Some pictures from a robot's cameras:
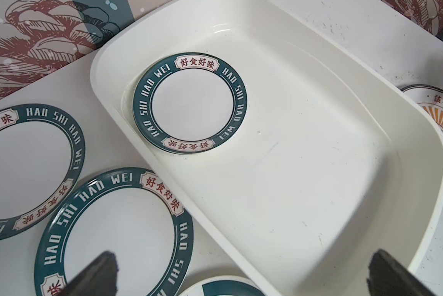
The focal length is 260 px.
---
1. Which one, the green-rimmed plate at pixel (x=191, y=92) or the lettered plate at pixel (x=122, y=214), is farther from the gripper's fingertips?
green-rimmed plate
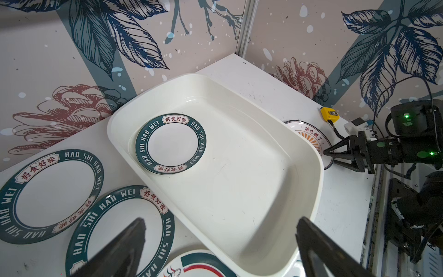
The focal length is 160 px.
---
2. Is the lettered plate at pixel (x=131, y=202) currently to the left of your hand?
yes
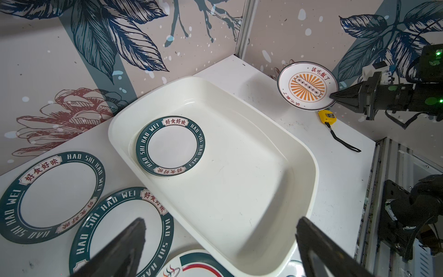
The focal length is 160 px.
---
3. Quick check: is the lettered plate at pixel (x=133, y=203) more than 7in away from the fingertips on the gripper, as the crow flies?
yes
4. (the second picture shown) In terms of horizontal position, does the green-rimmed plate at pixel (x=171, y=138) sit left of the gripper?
yes
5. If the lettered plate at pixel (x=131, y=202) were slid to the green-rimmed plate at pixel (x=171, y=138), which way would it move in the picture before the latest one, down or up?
up
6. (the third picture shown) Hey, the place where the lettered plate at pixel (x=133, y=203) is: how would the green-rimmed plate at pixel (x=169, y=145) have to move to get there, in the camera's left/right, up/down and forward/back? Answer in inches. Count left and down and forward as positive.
[2.2, 4.5, -3.3]
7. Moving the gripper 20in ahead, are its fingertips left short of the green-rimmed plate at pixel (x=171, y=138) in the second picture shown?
no
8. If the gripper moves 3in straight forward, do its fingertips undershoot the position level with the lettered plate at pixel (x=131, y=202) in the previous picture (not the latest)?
yes
